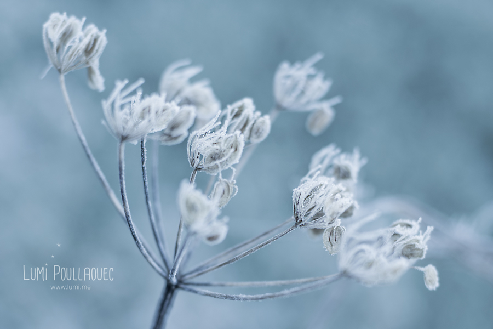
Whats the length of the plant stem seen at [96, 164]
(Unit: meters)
0.056
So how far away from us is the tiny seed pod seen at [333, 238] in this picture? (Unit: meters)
0.102
